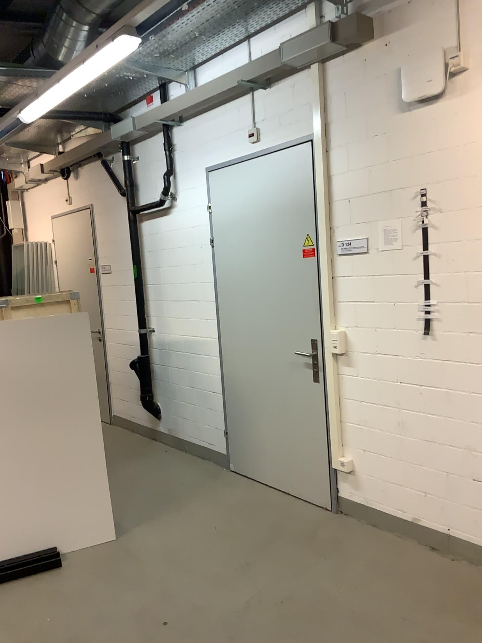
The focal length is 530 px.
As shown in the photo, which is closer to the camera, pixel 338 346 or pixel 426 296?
pixel 426 296

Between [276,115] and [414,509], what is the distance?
2.50m

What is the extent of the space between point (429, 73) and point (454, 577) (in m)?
2.43

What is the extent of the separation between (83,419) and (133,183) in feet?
8.02

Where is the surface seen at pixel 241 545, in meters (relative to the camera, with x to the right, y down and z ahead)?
(0.01, 1.32, 3.04)

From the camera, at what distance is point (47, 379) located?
125 inches

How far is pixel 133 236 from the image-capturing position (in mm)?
4922

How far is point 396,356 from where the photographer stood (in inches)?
115

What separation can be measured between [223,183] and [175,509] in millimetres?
2294

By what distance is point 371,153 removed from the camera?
9.48 feet

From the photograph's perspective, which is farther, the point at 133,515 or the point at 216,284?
the point at 216,284

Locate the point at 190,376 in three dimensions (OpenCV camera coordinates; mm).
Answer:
(-416, 527, 4508)

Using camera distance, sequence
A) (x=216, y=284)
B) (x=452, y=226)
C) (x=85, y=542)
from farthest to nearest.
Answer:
(x=216, y=284)
(x=85, y=542)
(x=452, y=226)

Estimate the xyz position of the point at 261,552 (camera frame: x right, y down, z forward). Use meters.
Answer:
(0.12, 1.32, 2.94)

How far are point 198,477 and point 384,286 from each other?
2.13 m

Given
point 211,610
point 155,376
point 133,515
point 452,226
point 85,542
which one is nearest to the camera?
point 211,610

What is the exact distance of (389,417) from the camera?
300cm

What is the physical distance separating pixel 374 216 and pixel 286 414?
4.82 ft

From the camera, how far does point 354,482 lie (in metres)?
3.25

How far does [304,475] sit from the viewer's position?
3.54m

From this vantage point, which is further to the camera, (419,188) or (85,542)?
(85,542)

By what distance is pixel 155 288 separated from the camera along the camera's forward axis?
474 centimetres

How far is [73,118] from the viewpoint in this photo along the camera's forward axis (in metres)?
4.39
